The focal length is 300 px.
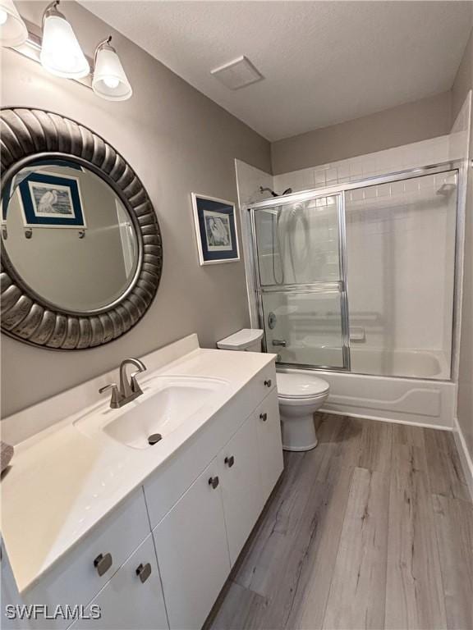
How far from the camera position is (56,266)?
1.13 meters

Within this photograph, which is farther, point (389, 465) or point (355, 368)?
point (355, 368)

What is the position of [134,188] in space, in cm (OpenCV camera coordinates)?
(-48, -60, 142)

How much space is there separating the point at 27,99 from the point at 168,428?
1.33 m

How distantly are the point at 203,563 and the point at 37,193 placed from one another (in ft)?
4.62

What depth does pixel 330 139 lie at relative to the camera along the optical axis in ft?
8.83

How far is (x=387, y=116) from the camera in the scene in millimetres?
2469

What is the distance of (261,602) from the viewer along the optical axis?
3.92 ft

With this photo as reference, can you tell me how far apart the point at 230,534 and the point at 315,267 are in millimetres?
2073

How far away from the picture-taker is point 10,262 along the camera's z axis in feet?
3.23

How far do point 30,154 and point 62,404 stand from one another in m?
0.89

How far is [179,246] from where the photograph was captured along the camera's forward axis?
68.9 inches

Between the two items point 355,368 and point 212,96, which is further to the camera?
point 355,368

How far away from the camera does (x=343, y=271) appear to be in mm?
2428

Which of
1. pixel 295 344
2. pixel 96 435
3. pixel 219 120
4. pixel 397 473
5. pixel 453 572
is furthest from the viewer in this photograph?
pixel 295 344

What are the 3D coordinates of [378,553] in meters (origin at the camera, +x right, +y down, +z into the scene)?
(0.63, 1.05, 1.34)

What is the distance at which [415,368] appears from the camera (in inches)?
102

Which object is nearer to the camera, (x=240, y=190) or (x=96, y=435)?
(x=96, y=435)

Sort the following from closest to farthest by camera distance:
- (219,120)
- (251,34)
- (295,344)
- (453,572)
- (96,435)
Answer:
(96,435)
(453,572)
(251,34)
(219,120)
(295,344)

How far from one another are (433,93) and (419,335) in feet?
6.24

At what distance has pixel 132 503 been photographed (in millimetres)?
754

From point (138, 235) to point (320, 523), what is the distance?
168 cm

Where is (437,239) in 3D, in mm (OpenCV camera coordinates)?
(1687, -638, 2543)
